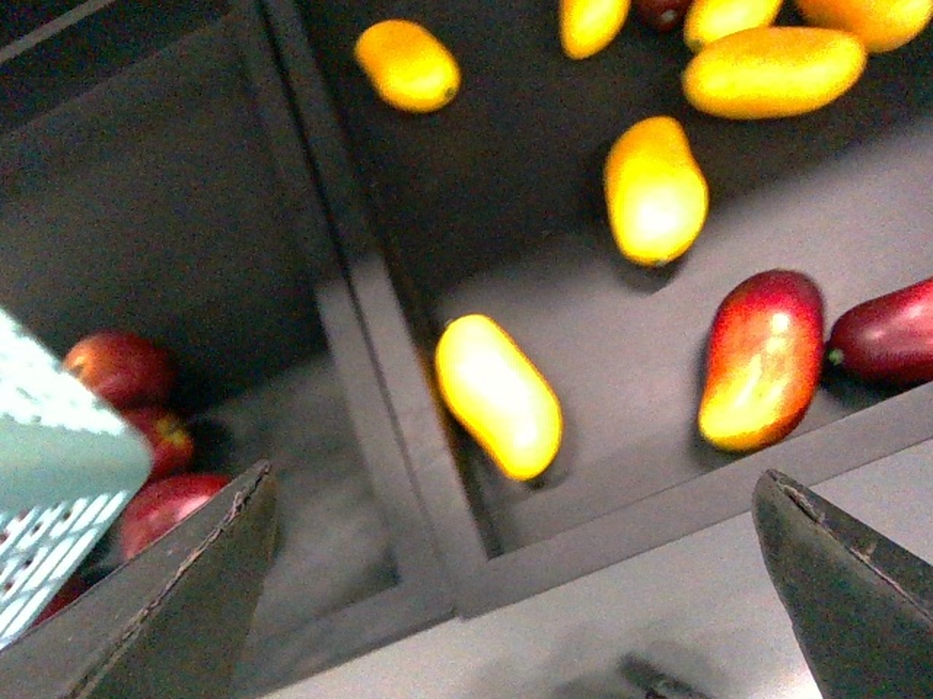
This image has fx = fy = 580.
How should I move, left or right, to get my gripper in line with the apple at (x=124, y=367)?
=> My answer: left.
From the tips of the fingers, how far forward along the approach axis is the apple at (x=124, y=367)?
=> 30.5 cm or so.
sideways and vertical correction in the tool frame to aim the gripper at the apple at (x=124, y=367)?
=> Go 27.4 cm left and 16.1 cm down.
